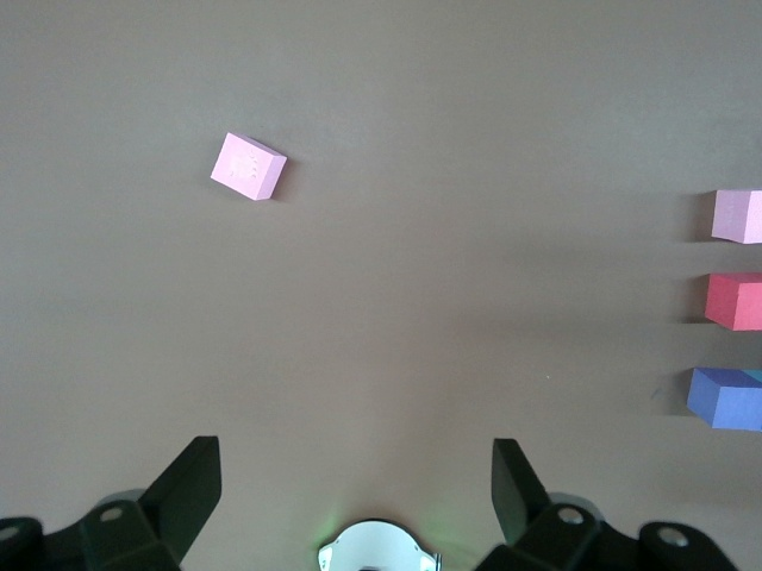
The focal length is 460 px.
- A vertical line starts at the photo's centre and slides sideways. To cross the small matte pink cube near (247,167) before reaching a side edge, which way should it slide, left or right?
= left
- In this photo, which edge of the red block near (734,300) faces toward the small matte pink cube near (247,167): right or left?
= left
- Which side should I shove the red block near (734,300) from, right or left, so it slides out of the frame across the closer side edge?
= left
